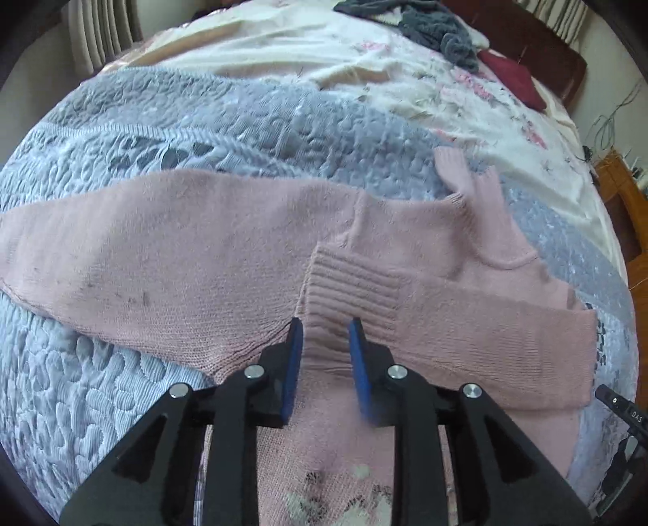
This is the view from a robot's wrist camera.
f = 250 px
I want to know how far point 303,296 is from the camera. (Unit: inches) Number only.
6.9
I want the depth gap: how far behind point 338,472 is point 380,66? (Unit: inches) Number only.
9.0
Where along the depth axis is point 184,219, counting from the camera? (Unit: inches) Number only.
6.7
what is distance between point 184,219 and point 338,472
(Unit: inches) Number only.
8.5
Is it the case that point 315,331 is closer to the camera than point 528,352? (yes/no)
yes
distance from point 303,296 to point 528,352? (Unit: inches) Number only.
9.9
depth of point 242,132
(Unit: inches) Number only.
8.3
